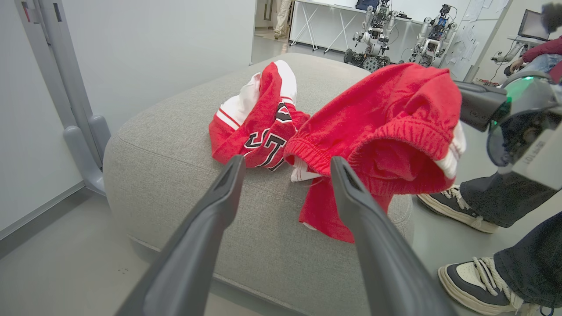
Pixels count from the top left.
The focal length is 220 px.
The straight-line distance between the grey stand at x=84, y=145 and the jersey at x=259, y=127 is 21.2 inches.
Between the surface at x=319, y=167 and the shorts at x=386, y=132, the object deeper in the scene is the surface at x=319, y=167.
Comparing the jersey at x=259, y=127 and the surface at x=342, y=76, the more distant object is the surface at x=342, y=76.
From where the picture was taken, the grey stand at x=84, y=145 is about 20.9 inches away.
